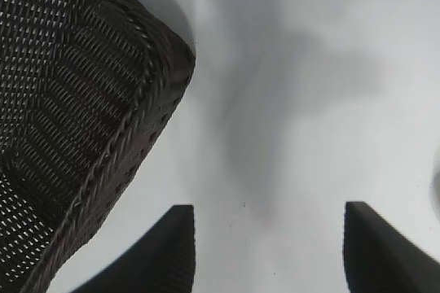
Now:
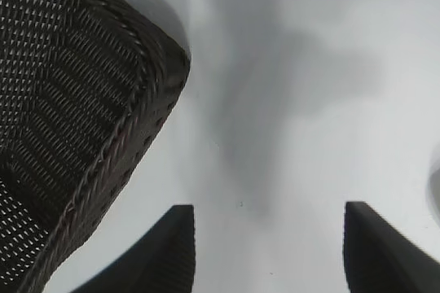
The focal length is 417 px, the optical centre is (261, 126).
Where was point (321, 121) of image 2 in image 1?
[324, 120]
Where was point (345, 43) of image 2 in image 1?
[348, 42]
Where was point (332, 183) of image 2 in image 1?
[335, 183]
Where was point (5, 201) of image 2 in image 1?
[10, 199]
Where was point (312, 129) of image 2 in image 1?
[315, 128]
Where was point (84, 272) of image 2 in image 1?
[87, 270]
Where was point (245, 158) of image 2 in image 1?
[248, 157]
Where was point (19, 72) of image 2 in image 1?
[25, 69]
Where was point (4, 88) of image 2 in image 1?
[9, 85]
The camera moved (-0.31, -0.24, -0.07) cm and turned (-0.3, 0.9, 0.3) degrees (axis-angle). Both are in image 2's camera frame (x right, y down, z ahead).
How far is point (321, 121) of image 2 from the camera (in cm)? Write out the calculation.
Match in image 1: (324, 120)
Lens distortion: small
Without the rotation = (324, 120) rotated by (0.3, -0.9, -0.3) degrees = (317, 118)
Disparity in x = 317 - 321 = -4 px, too small to triangulate
Depth by eye ≈ 31.9 cm
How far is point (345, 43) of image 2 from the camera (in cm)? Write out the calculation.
Match in image 1: (348, 42)
Lens distortion: small
Without the rotation = (348, 42) rotated by (0.3, -0.9, -0.3) degrees = (341, 40)
Disparity in x = 341 - 345 = -4 px, too small to triangulate
Depth by eye ≈ 31.0 cm
